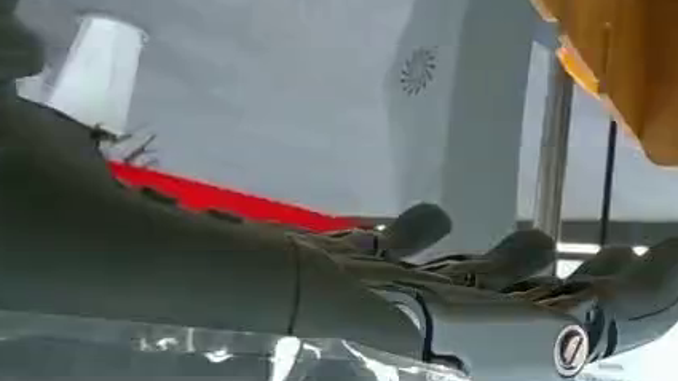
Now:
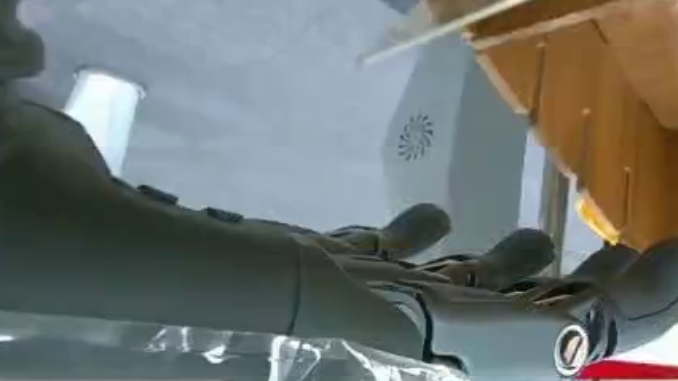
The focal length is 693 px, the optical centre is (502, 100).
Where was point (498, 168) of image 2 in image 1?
[499, 102]
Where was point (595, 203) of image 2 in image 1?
[575, 50]
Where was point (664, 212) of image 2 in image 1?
[644, 71]
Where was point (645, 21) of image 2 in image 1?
out of view
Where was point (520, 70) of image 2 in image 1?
out of view
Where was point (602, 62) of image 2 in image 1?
out of view
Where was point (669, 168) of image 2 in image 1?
[649, 30]
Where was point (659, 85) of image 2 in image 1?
out of view
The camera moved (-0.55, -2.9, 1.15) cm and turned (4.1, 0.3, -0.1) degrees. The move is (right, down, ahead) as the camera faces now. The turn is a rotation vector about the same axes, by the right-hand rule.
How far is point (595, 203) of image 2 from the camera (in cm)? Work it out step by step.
Match in image 1: (575, 50)
Lens distortion: small
With the camera's turn undone = (575, 50) rotated by (-4.1, -0.3, 0.1) degrees = (571, 100)
Shift in y = 100 - 203 = -103 px
Pixels from centre = 100 - 100 = 0 px
Depth = (focal length * move down - pixels from centre * move ahead) / shift = (693 * (-2.9) - 0 * 1.15) / (-103) = (-2009.7 - 0) / (-103) = -2009.7 / (-103) = 19.5 cm
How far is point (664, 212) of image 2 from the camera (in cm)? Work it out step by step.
Match in image 1: (644, 71)
Lens distortion: small
With the camera's turn undone = (644, 71) rotated by (-4.1, -0.3, 0.1) degrees = (640, 121)
Shift in y = 121 - 212 = -91 px
Pixels from centre = 121 - 100 = 21 px
Depth = (focal length * move down - pixels from centre * move ahead) / shift = (693 * (-2.9) - 21 * 1.15) / (-91) = (-2009.7 - 24.15) / (-91) = -2033.85 / (-91) = 22.3 cm
